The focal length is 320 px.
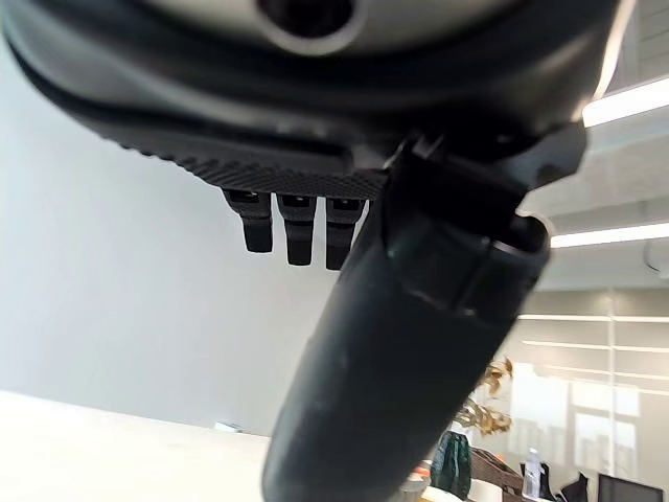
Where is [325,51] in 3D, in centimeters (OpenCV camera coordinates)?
(-0.4, -3.2, 4.8)

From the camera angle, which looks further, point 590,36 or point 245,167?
point 245,167

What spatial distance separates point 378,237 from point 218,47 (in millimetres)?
40

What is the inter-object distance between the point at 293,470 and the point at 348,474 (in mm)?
15

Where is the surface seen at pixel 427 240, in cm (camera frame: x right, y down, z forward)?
(1.4, -0.4, 5.5)

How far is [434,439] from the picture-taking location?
0.243 ft

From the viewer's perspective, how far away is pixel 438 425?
0.071 metres

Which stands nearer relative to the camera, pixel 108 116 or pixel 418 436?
pixel 108 116

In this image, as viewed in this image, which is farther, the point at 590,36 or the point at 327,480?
the point at 327,480

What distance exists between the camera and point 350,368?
0.213 feet

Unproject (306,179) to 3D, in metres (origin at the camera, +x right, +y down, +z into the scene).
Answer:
(-0.010, -0.020, 0.077)

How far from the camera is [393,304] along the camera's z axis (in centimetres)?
5.9

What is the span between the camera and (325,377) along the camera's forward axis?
0.225 feet

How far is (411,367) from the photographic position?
6.3 cm

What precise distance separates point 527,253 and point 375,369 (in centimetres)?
3.6

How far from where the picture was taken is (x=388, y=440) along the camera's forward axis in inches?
2.82

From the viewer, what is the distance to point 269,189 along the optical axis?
0.089 m

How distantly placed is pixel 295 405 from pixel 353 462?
19 millimetres

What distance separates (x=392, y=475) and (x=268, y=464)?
37 millimetres

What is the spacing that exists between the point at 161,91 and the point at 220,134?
0.033ft

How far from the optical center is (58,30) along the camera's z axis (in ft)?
0.146
